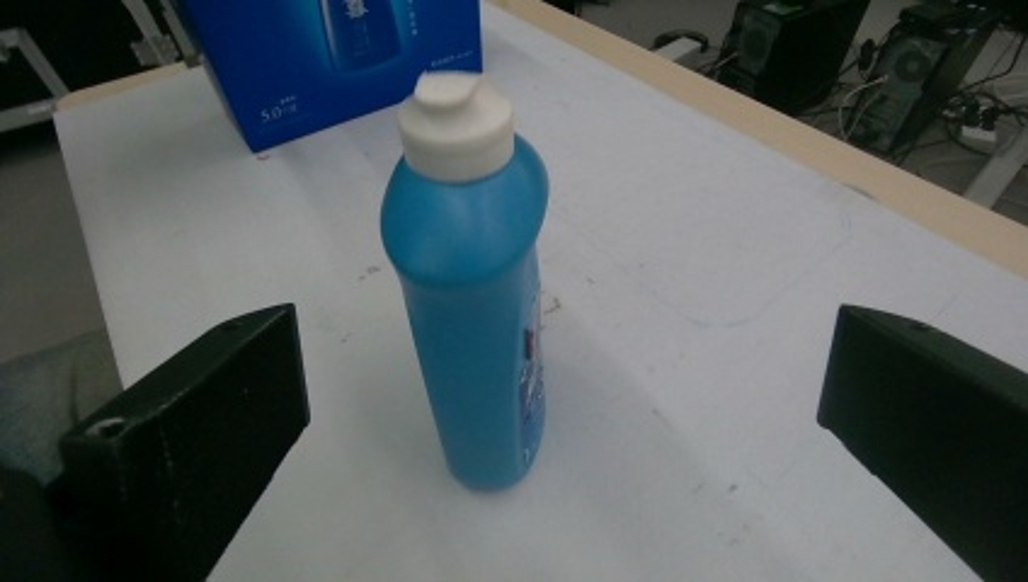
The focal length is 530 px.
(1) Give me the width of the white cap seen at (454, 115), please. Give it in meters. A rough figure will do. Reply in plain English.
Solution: My estimate is 0.03m.
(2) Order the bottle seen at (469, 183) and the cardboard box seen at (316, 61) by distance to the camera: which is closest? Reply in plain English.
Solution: The closer one is the bottle.
